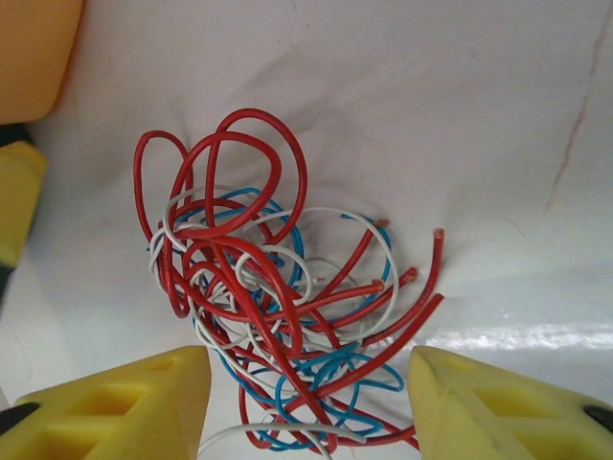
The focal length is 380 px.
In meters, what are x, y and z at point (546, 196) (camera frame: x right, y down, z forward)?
(0.072, -0.010, 0.110)

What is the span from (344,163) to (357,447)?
137 mm

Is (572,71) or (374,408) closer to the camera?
(572,71)

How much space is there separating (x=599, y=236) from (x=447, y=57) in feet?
0.22

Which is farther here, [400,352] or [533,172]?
[400,352]

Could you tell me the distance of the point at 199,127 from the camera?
183 mm

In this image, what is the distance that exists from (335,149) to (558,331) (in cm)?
9.7

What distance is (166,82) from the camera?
188mm

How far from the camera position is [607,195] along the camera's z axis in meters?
0.10

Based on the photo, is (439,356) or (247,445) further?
(247,445)

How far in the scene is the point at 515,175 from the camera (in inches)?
4.46

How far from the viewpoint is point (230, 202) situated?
172 mm

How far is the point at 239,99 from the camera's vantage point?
16.5 centimetres

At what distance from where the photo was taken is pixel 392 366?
0.16 m

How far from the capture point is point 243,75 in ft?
0.52

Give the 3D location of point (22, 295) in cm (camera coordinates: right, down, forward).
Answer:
(-31.4, 7.3, 41.5)

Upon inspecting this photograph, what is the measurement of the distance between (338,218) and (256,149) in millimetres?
49
